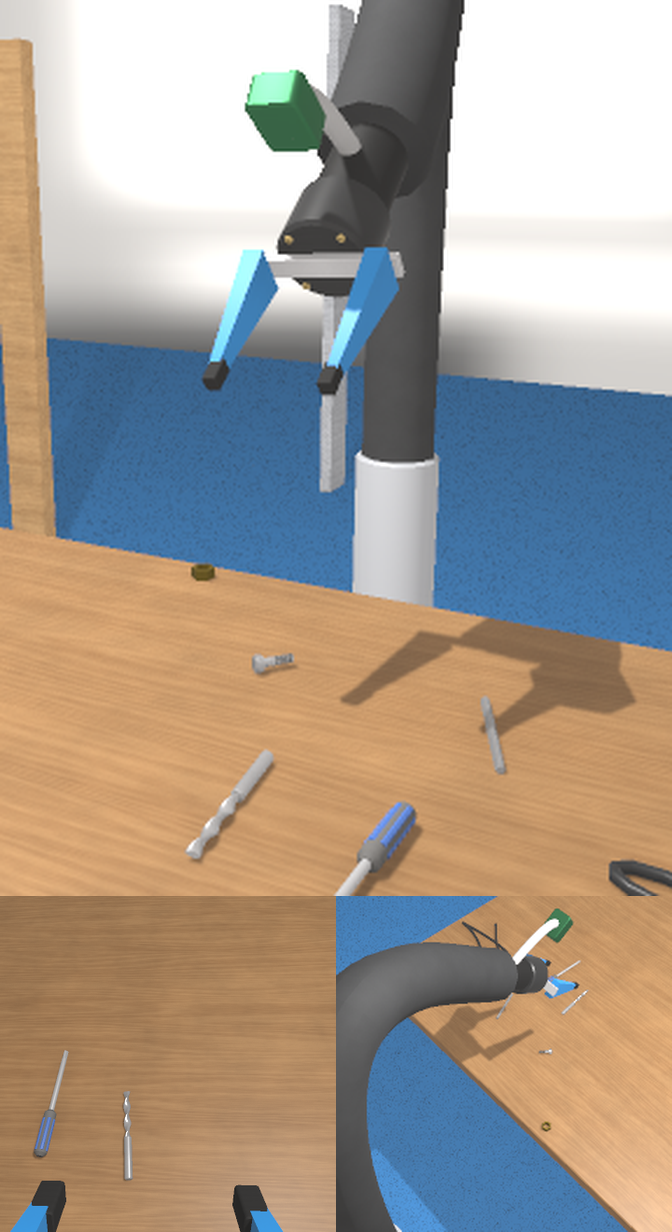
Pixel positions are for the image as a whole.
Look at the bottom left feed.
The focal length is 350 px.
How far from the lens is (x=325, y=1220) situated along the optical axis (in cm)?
30.1

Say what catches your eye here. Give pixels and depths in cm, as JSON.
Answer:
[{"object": "screwdriver", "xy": [49, 1115], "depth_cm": 34.0}]

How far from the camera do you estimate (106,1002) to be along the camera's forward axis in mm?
438

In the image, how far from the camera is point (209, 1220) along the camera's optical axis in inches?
11.83

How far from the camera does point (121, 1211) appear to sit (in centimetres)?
30.4

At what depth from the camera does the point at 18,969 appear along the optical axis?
47.4 centimetres

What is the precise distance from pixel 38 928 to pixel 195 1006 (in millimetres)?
282

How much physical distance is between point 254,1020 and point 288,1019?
0.040 metres

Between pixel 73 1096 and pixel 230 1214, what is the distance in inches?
7.46

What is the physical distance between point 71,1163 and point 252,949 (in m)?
0.363

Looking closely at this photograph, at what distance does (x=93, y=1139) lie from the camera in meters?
0.340

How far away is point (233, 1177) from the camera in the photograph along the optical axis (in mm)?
320

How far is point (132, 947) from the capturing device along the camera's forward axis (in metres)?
0.495

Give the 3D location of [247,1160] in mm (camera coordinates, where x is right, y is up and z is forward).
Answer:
(73, -89, 329)

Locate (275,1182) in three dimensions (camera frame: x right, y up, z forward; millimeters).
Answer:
(95, -106, 318)
